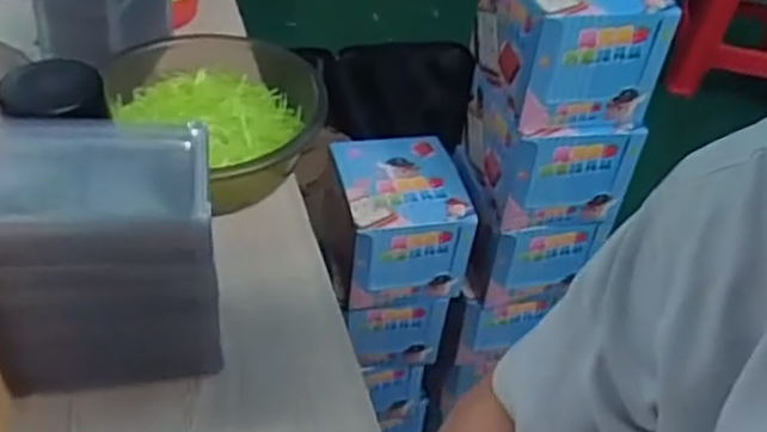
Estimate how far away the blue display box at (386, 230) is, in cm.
94.5
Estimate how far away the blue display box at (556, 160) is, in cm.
88.8
